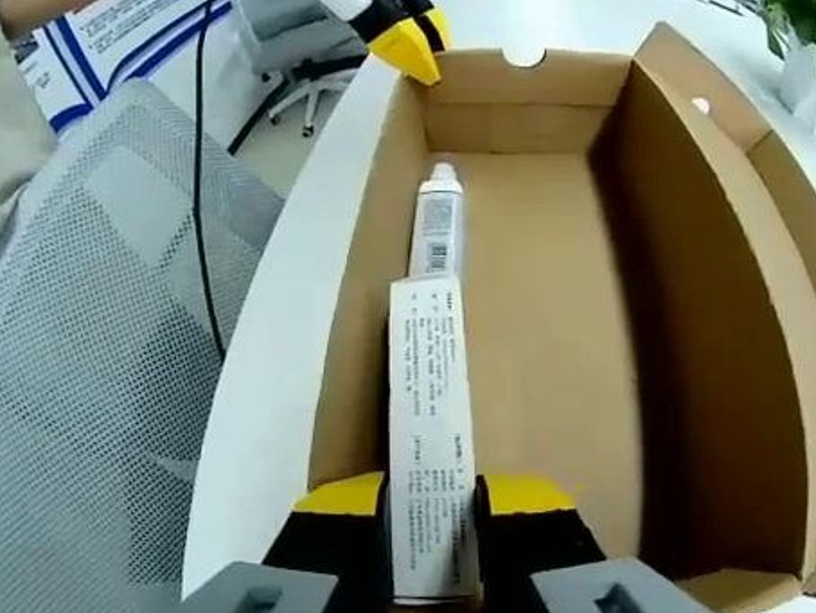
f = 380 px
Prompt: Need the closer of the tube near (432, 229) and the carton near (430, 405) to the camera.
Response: the carton

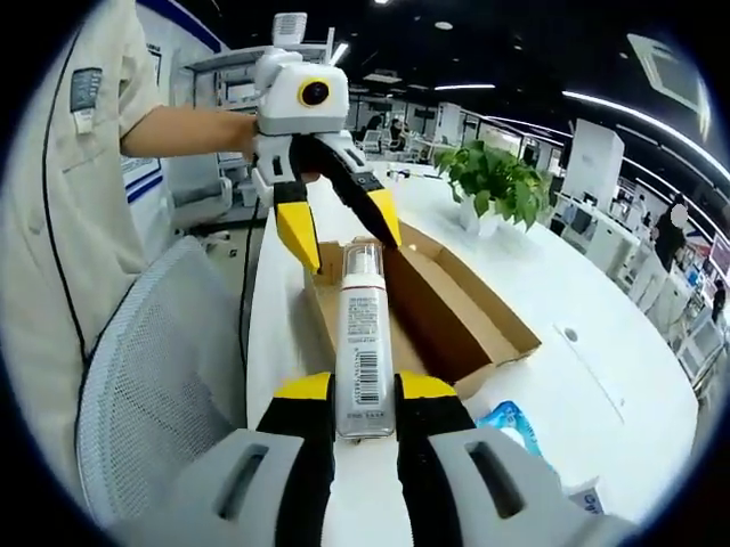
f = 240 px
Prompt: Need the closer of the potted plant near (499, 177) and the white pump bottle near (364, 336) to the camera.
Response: the white pump bottle

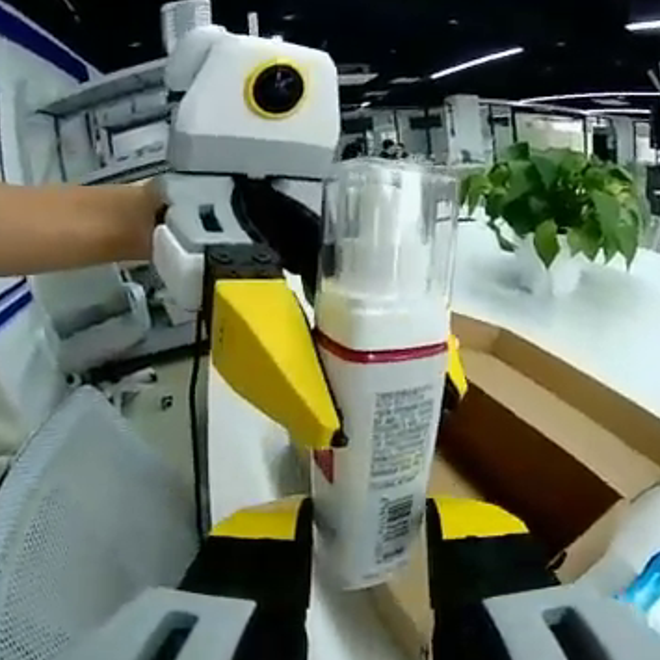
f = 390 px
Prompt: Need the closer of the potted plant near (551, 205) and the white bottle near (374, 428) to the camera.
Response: the white bottle

